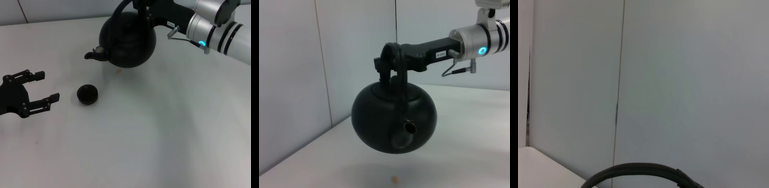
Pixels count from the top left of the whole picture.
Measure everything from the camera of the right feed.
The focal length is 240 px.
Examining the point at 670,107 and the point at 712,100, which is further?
the point at 670,107

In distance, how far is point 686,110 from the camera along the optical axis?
40.1 cm

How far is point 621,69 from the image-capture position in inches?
19.52

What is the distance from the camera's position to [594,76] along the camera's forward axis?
0.551m

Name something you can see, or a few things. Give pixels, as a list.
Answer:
- handle (643,172)

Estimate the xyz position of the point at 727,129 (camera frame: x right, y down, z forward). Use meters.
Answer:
(0.122, 0.052, 0.357)

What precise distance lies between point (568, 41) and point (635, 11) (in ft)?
0.765

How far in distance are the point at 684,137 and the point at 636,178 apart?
5.93 inches

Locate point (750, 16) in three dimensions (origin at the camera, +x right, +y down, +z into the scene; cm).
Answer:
(14.3, -10.7, 32.9)

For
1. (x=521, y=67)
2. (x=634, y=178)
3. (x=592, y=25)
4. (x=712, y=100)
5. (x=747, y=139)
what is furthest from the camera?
(x=521, y=67)

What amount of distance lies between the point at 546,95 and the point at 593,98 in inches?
8.30

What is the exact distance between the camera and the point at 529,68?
0.733 metres

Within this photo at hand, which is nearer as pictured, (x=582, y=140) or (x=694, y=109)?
(x=694, y=109)

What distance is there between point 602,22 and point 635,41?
10.9cm

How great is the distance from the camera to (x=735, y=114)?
348 millimetres

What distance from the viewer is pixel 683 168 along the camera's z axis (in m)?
0.411

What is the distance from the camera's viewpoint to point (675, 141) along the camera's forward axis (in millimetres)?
418

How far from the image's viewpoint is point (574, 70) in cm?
59.9
